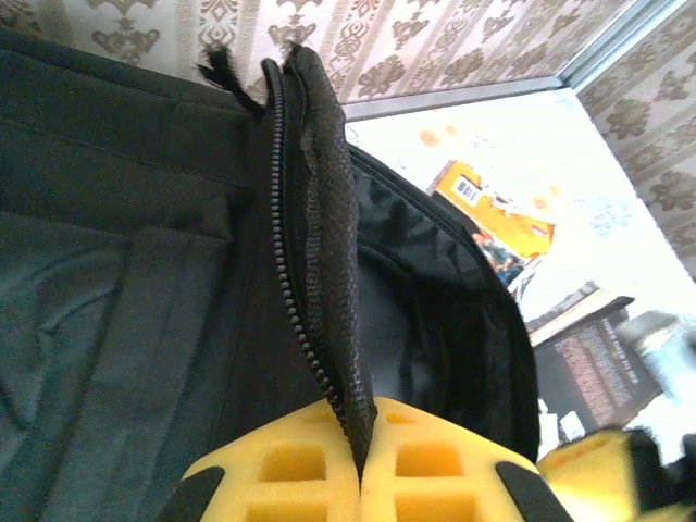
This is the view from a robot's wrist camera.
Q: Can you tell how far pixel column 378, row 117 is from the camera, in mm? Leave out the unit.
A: 533
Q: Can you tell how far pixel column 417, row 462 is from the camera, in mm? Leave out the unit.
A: 71
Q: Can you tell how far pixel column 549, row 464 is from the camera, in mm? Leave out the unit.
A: 230
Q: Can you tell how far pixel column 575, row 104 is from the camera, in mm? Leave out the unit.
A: 697
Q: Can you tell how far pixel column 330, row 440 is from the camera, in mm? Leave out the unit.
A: 71
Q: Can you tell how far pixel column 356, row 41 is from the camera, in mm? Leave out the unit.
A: 442
